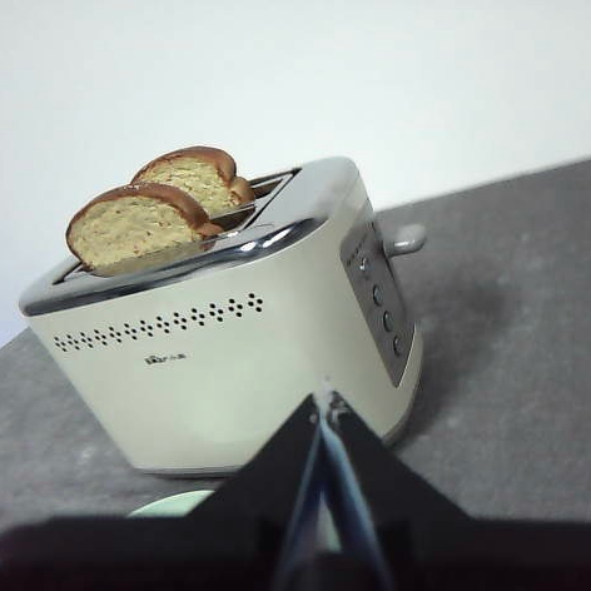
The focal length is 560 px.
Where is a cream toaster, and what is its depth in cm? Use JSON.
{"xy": [193, 349], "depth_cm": 35.3}
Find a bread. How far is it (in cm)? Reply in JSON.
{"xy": [140, 219], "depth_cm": 35.2}
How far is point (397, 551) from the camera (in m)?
0.066
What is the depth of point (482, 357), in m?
0.442
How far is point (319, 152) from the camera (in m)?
0.792
